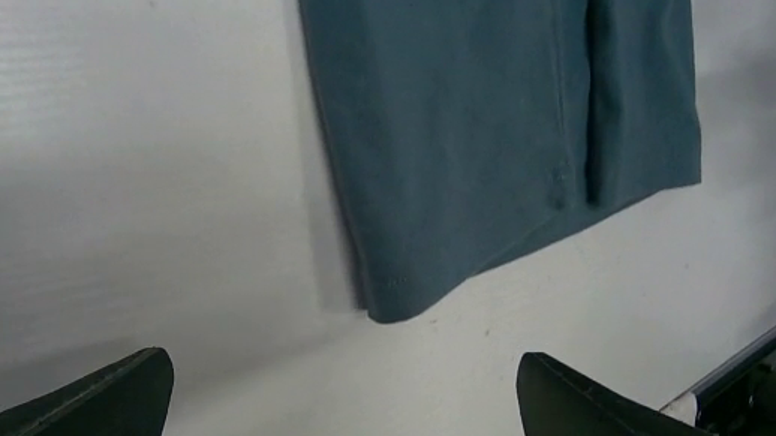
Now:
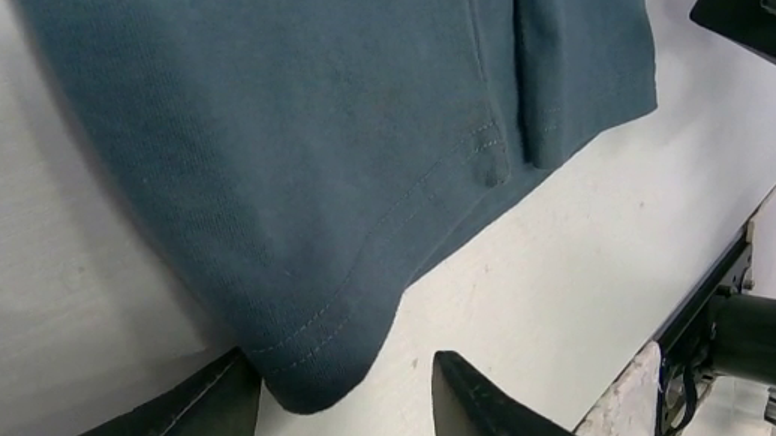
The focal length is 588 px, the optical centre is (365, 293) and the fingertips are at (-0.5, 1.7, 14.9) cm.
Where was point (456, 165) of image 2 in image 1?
[536, 188]
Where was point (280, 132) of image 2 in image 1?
[429, 137]
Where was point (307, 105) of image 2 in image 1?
[447, 124]
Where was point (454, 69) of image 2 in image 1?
[542, 121]
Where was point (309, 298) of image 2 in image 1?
[419, 242]
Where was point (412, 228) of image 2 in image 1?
[500, 224]
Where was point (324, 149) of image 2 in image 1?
[453, 154]
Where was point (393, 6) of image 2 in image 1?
[507, 73]
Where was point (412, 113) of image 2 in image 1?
[511, 144]
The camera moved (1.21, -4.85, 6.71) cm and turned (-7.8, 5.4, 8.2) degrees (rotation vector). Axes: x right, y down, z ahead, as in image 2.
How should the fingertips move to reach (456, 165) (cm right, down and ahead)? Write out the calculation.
Same point in image 1: (536, 188)
Lens distortion: small
Without the rotation = (536, 188) rotated by (7.8, -5.4, -8.2) degrees = (460, 86)
Shift in y = 86 - 165 = -79 px
Pixels from centre = 86 - 293 = -207 px
Depth = (focal length · move down - pixels from centre · move ahead) / shift = (588 · (-4.85) - (-207) · 6.71) / (-79) = (-2851.8 - (-1388.97)) / (-79) = -1462.83 / (-79) = 18.5 cm
Right of the camera = (x - centre x) · depth / focal length = (456 - 365) · 18.5 / 588 = 2.9 cm
Down from the camera = (y - centre y) · depth / focal length = (165 - 293) · 18.5 / 588 = -4.0 cm
From the fingertips = (right, down, depth) - fingertips = (2.9, -4.0, 18.5) - (-0.5, 1.7, 14.9) = (3.4, -5.7, 3.6) cm
Between the fingers? no
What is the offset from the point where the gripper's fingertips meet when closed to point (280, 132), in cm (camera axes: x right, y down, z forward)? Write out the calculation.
Same point in image 1: (429, 137)
Lens distortion: small
Without the rotation = (429, 137) rotated by (7.8, -5.4, -8.2) degrees = (345, 45)
Shift in y = 45 - 132 = -87 px
Pixels from centre = 45 - 293 = -248 px
Depth = (focal length · move down - pixels from centre · move ahead) / shift = (588 · (-4.85) - (-248) · 6.71) / (-87) = (-2851.8 - (-1664.08)) / (-87) = -1187.72 / (-87) = 13.7 cm
Right of the camera = (x - centre x) · depth / focal length = (280 - 365) · 13.7 / 588 = -2.0 cm
Down from the camera = (y - centre y) · depth / focal length = (132 - 293) · 13.7 / 588 = -3.8 cm
From the fingertips = (right, down, depth) - fingertips = (-2.0, -3.8, 13.7) - (-0.5, 1.7, 14.9) = (-1.5, -5.5, -1.2) cm
Between the fingers? no
